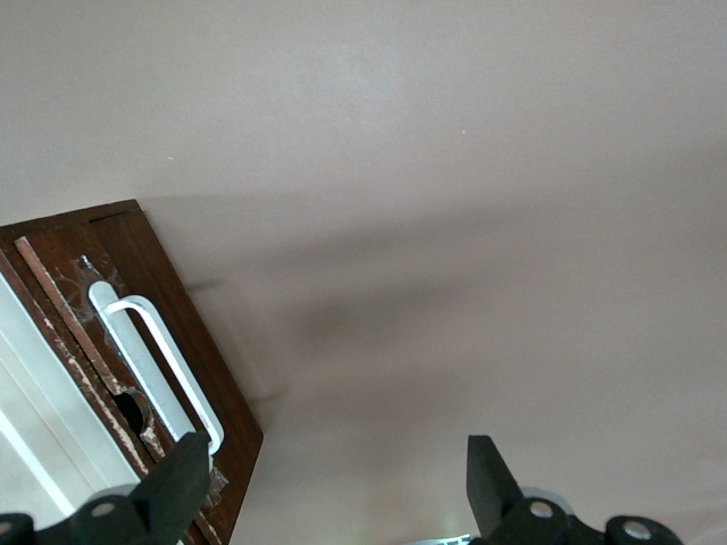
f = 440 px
What lateral offset do the fingertips have to make up to be aligned with the long white bar handle at (119, 326)?

203 millimetres left

So how far away from us is the long white bar handle at (119, 326) in this picture?

around 384 millimetres

